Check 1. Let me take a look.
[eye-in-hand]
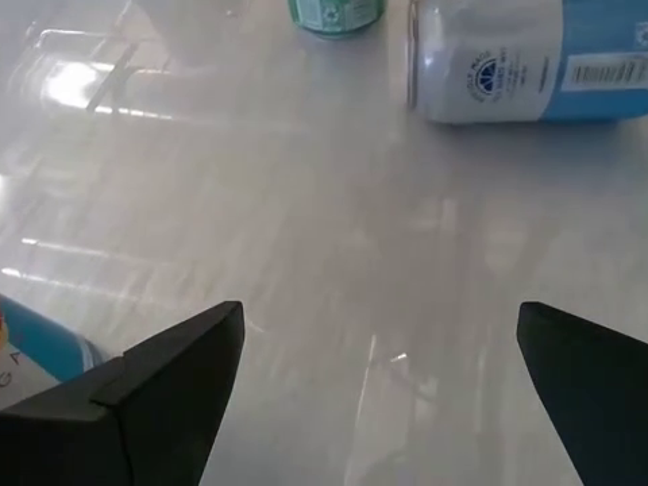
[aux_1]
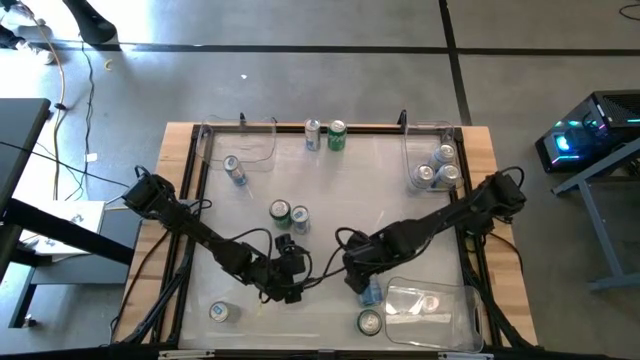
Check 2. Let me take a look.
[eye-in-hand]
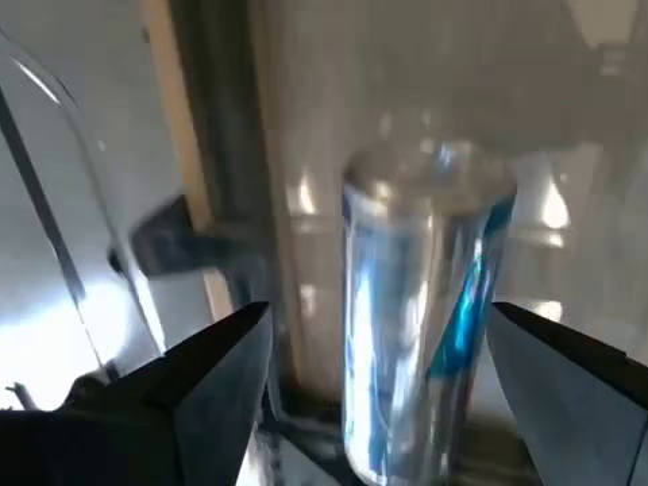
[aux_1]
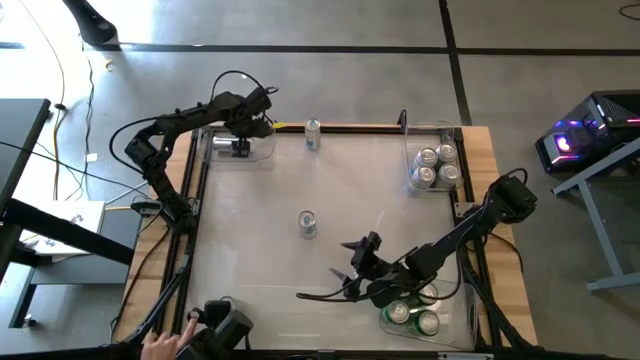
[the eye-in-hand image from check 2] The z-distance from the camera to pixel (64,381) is 343 millimeters.
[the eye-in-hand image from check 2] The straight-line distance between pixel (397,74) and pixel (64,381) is 339 millimeters.
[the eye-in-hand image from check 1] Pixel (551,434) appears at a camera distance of 156 millimeters.
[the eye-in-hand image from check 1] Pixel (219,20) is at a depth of 314 millimeters.
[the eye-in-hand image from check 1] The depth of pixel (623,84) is 186 millimeters.
